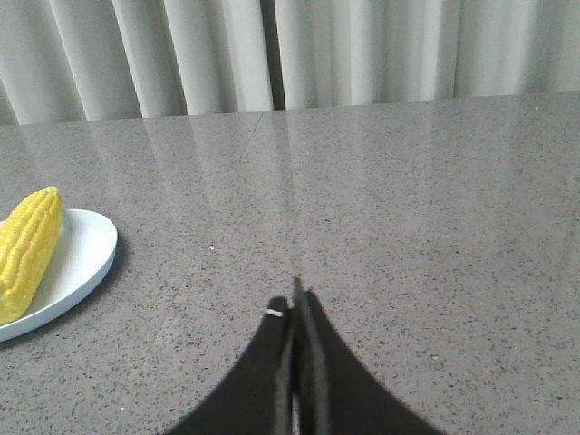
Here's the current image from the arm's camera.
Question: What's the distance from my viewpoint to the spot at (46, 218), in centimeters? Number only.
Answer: 42.7

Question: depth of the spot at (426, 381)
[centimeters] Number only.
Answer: 27.9

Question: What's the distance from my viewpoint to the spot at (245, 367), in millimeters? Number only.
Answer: 80

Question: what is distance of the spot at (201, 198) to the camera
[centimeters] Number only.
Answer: 51.6

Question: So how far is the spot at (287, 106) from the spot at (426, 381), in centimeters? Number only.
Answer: 58.2

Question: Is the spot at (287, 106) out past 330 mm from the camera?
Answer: yes

